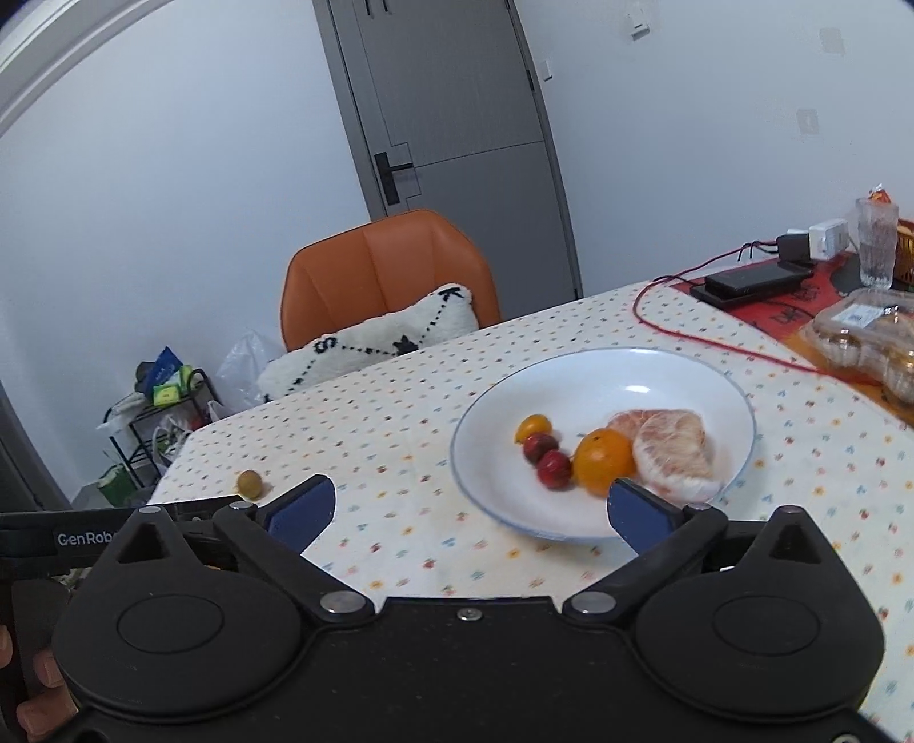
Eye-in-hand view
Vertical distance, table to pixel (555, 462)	26 millimeters
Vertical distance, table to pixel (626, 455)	35 millimeters
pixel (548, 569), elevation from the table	0 millimeters
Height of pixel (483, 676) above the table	156 millimeters
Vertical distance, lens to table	207 millimeters
